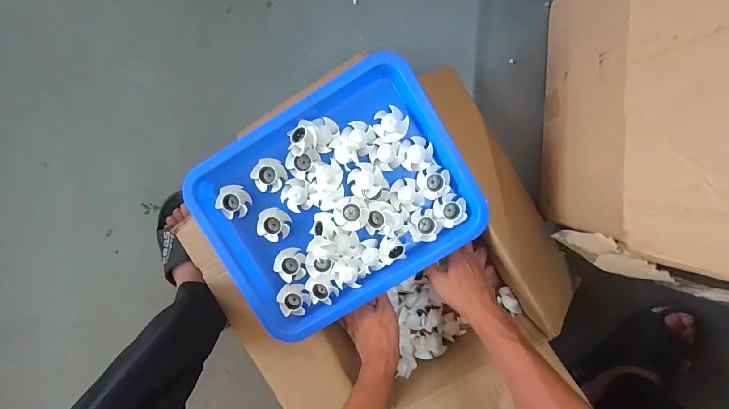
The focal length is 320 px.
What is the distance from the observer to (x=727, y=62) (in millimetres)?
199

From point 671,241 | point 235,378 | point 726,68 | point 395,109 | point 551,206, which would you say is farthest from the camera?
point 235,378

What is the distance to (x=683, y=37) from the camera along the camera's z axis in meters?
0.221

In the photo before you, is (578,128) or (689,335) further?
(689,335)

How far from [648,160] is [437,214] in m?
0.220

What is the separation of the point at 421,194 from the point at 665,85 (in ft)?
0.812

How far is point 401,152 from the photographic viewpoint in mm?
411

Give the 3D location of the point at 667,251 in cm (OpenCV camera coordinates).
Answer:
(22.4, 3.5, 23.5)

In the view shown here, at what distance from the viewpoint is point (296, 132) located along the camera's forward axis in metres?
0.402

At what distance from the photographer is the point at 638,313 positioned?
0.510 m

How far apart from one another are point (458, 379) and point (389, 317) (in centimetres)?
14.3

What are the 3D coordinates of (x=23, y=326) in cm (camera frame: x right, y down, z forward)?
(-103.9, 37.1, 96.9)

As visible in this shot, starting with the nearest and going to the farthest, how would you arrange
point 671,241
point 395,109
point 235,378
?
point 671,241 → point 395,109 → point 235,378

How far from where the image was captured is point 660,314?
1.645 ft

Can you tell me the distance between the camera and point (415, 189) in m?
0.421

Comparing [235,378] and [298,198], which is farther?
[235,378]

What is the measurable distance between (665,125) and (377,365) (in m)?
0.356

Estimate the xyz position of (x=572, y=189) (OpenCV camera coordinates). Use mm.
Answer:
(274, -20, 421)

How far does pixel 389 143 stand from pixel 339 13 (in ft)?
0.874

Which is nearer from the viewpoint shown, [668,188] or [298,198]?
[668,188]

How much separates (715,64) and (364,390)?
398 millimetres

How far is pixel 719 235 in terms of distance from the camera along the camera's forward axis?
207 millimetres

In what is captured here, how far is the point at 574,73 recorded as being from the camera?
0.415 m
